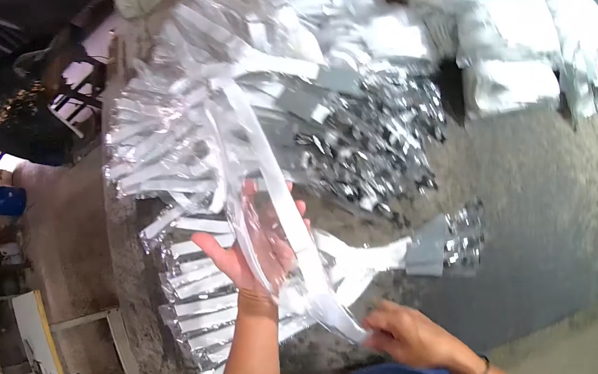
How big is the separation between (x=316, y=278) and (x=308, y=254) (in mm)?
33

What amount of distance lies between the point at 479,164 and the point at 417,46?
0.265 metres

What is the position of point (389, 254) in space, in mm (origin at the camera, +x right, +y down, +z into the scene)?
(167, 121, 519)

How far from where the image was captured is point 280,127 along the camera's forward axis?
49.3 cm

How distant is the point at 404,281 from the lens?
521 mm

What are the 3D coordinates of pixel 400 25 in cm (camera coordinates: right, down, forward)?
(20.1, -32.6, 50.2)

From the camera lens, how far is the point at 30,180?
2022 mm

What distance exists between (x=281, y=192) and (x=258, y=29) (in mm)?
319

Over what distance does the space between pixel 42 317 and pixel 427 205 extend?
1.554 meters

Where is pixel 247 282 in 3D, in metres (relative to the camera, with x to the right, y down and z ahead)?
(-0.072, 0.133, 0.395)

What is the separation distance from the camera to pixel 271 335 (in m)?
0.386

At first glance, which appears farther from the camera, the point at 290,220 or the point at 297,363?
the point at 297,363

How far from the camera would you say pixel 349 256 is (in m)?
0.513

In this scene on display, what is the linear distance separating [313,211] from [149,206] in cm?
42.9

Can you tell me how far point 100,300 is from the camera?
5.983 ft

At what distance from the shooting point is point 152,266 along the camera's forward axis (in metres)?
0.655

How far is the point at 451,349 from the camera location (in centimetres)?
28.2

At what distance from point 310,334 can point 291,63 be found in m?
0.514

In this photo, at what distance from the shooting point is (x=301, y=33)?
18.70 inches
